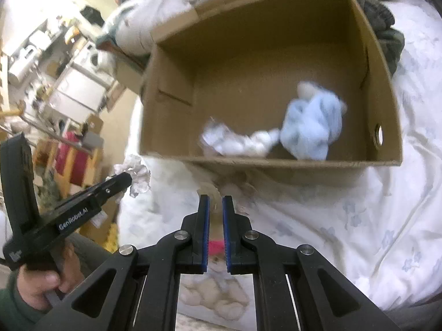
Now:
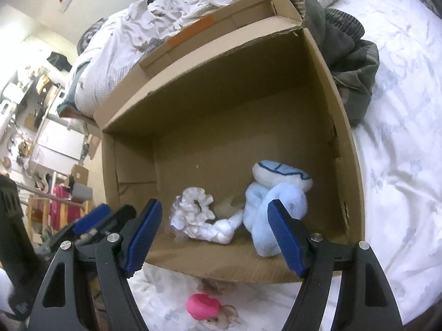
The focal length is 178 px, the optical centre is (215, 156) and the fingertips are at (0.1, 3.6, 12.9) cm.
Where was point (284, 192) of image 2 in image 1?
[326, 98]
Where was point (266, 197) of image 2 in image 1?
[307, 107]
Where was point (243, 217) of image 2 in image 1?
[281, 131]
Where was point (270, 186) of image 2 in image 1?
[312, 98]
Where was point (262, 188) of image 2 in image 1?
[303, 101]
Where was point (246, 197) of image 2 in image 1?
[287, 112]
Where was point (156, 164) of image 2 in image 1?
[195, 89]
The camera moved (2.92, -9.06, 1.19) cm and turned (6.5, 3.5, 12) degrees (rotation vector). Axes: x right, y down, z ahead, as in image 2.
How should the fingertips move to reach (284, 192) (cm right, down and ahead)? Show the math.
Match in image 1: (326, 98)
Lens distortion: too large to triangulate
Estimated depth: about 13.8 cm
Right of the camera: about 5.7 cm
Down from the camera: about 3.1 cm
From the fingertips = (right, down, depth) - fingertips = (5.7, 3.1, 13.8) - (0.1, 3.6, 12.9) = (5.6, -0.5, 0.9) cm
Is that point where the fingertips would close? no
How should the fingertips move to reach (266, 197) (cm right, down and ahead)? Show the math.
Match in image 1: (307, 107)
Lens distortion: too large to triangulate
Estimated depth: about 14.7 cm
Right of the camera: about 4.4 cm
Down from the camera: about 3.6 cm
From the fingertips = (right, down, depth) - fingertips = (4.4, 3.6, 14.7) - (0.1, 3.6, 12.9) = (4.3, 0.0, 1.8) cm
Is that point where the fingertips would close? no
